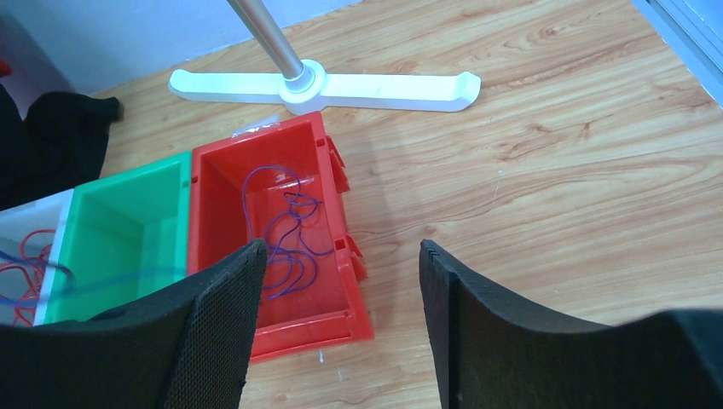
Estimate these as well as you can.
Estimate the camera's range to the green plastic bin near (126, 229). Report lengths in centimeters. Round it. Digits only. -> 37
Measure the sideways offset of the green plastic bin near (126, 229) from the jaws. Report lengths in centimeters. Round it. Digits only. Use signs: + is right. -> -23
